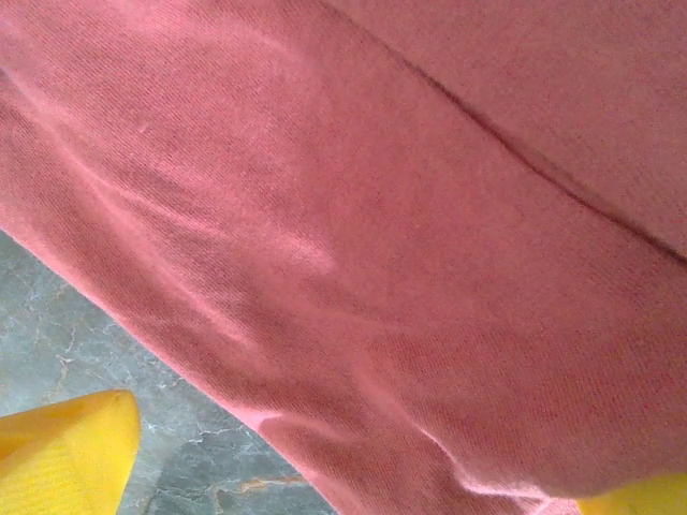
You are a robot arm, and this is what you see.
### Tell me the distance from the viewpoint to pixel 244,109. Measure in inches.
3.4 in or so.

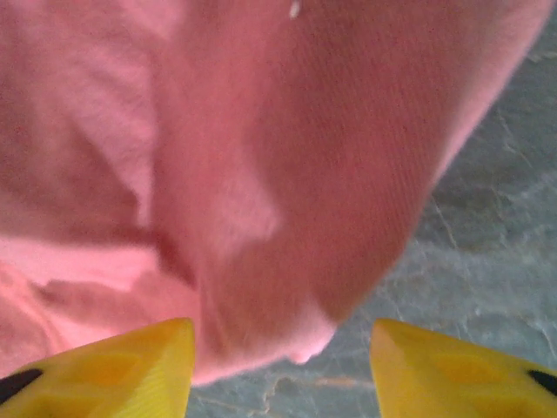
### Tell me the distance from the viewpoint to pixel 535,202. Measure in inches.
3.5 in or so.

